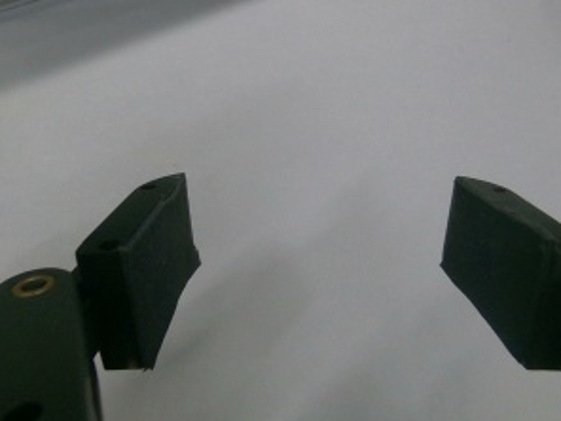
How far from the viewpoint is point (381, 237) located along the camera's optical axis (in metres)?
0.15

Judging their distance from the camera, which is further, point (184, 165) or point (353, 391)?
point (184, 165)

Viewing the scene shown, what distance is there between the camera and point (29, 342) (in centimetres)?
5.9

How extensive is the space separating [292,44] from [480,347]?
0.485 feet

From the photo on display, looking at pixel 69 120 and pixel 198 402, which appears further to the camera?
pixel 69 120

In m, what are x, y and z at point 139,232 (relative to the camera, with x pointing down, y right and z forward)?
(0.004, -0.026, 0.077)

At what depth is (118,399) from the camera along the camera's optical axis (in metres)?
0.12

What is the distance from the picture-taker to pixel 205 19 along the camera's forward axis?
0.19m

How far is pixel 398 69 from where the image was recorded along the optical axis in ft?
0.62

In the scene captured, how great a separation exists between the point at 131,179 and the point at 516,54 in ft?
0.64

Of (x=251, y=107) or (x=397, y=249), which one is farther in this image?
(x=251, y=107)

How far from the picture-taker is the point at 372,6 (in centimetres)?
20.8

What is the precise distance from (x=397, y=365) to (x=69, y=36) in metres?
0.18

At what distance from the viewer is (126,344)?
0.250ft

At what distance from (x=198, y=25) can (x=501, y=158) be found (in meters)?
0.15

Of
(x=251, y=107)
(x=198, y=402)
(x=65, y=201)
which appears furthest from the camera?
(x=251, y=107)

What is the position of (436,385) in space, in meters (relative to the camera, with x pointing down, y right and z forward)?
(0.055, 0.049, 0.126)

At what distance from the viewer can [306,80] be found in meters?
0.18

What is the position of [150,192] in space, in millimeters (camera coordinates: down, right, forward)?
(-4, -29, 94)

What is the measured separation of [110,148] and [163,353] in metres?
0.08

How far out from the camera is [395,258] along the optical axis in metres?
0.15

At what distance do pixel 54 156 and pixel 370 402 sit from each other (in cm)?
13.7

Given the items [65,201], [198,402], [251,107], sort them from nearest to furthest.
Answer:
[198,402] → [65,201] → [251,107]
